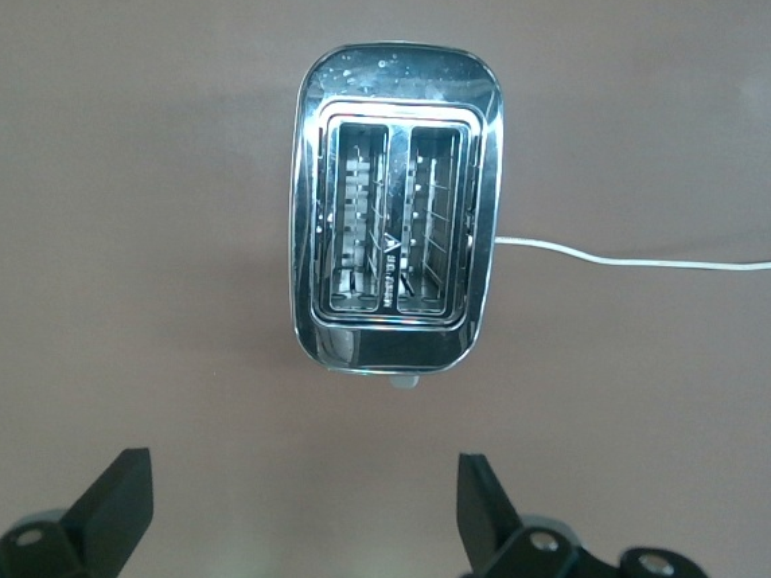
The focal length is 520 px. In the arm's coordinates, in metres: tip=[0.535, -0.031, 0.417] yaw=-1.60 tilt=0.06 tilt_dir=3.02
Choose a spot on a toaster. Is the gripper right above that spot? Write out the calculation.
Toaster: pixel (394, 261)
Going straight down, the gripper lands at: (328, 296)
Gap right in the picture ≈ 0.051 m
Gap up in the picture ≈ 0.028 m
Picture right, in the arm's axes = (cos(yaw), sin(yaw)) = (cos(-1.60), sin(-1.60)) = (-0.029, -1.000)
Picture up, in the arm's axes = (-sin(yaw), cos(yaw)) = (1.000, -0.029)
Move = gap right × picture right + gap up × picture up = 0.051 × (-0.029, -1.000) + 0.028 × (1.000, -0.029) = (0.027, -0.052) m
Target = tip + move = (0.535, -0.031) + (0.027, -0.052) = (0.562, -0.083) m
Distance to move = √(0.027² + (-0.052)²) = 0.059 m
Lined up (within 0.02 m)? 0.059 ≥ 0.02, so no
